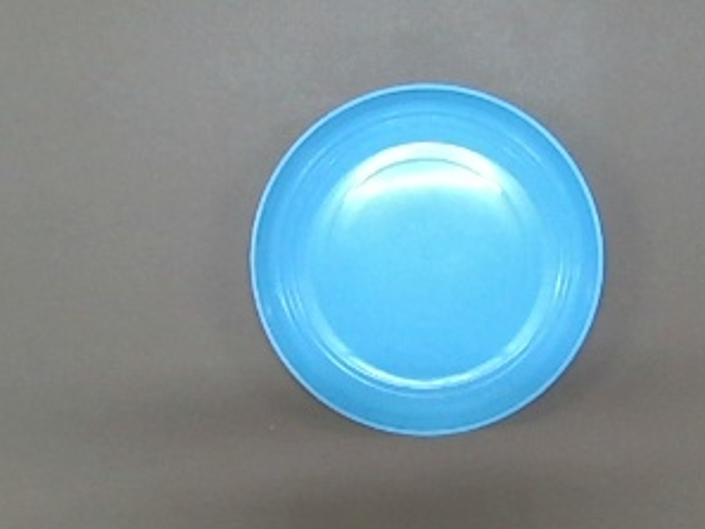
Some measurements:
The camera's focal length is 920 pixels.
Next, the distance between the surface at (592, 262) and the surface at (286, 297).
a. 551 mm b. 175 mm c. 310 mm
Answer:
b
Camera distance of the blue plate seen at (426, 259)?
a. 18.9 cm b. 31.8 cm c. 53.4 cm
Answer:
c
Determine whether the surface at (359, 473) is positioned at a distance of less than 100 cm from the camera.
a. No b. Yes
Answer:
b
